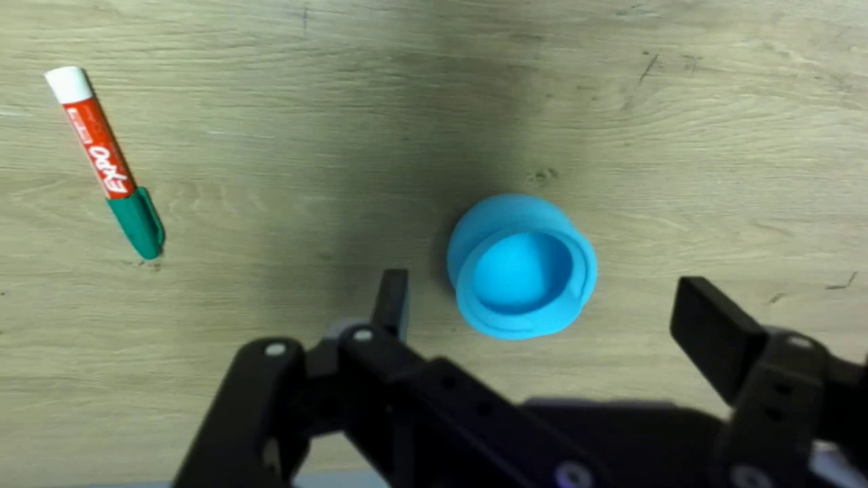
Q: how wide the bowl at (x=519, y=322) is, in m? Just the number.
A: 0.100
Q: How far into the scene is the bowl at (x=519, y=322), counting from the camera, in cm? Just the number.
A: 36.7
